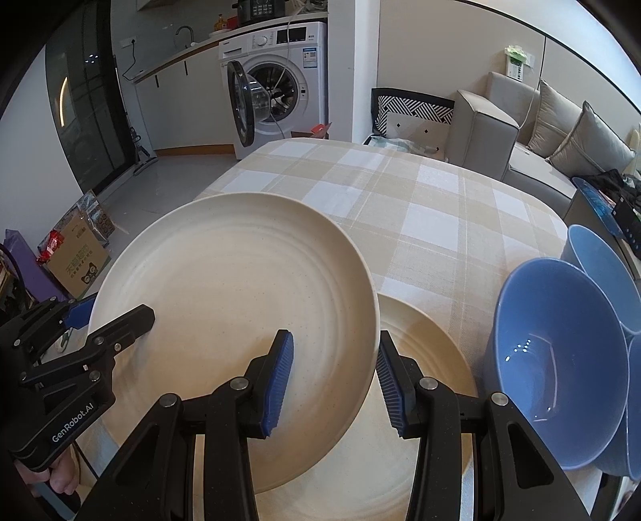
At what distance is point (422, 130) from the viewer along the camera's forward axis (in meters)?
1.35

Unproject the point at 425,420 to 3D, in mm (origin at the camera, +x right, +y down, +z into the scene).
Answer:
(30, 46, 64)

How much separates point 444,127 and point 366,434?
172.2 centimetres

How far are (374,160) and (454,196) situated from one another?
16.4 cm

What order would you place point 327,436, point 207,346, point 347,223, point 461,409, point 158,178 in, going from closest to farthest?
point 461,409, point 327,436, point 207,346, point 347,223, point 158,178

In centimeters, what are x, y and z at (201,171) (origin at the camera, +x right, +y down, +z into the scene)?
(-88.4, -71.5, 138.3)

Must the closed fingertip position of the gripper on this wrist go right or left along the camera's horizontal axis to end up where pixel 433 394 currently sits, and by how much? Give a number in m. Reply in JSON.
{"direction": "right", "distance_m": 0.032}

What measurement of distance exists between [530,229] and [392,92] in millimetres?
1422

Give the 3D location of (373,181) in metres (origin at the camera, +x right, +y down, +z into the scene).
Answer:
(0.068, -0.155, 0.374)

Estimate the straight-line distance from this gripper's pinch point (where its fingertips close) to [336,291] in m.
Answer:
0.03

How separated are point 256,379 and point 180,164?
208.9 cm

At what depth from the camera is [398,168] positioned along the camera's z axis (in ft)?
1.33

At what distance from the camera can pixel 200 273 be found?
16.1 centimetres

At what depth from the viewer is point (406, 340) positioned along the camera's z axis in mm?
196

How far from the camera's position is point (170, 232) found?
0.17 metres

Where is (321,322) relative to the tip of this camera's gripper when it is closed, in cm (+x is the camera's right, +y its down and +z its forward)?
(-0.7, -1.0, 1.2)

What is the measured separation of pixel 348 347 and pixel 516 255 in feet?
0.98

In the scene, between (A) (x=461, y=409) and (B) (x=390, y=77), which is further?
(B) (x=390, y=77)

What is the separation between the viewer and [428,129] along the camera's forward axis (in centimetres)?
133.2

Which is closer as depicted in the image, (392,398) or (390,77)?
(392,398)

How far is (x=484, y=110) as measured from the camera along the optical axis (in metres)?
0.63

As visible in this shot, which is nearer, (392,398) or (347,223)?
(392,398)

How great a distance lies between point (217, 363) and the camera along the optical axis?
0.421 feet

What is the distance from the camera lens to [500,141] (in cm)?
63.2

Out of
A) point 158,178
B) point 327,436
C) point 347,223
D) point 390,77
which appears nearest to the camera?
point 327,436

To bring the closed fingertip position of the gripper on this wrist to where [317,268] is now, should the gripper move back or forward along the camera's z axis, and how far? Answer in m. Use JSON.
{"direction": "forward", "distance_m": 0.026}

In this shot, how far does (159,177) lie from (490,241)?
204.5cm
